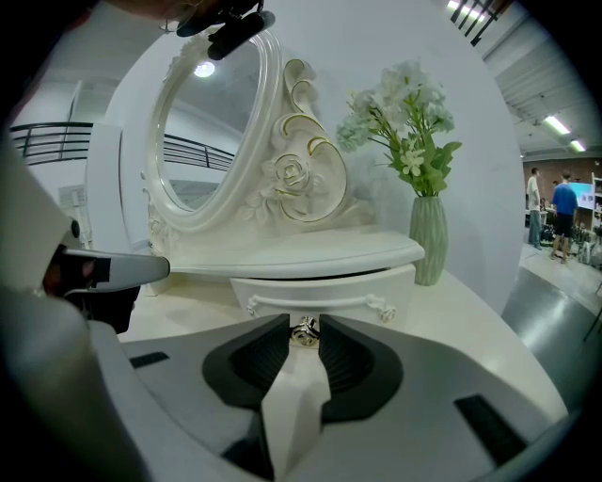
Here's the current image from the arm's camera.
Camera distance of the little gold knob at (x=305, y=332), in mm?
96 mm.
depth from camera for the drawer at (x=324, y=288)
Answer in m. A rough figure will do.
0.10 m.
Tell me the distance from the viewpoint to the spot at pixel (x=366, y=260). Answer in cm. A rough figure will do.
9 cm.
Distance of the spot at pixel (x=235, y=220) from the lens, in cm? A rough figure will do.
27 cm.
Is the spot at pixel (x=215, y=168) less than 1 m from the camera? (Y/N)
N.
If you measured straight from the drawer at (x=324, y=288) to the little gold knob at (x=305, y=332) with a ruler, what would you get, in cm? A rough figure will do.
4 cm.
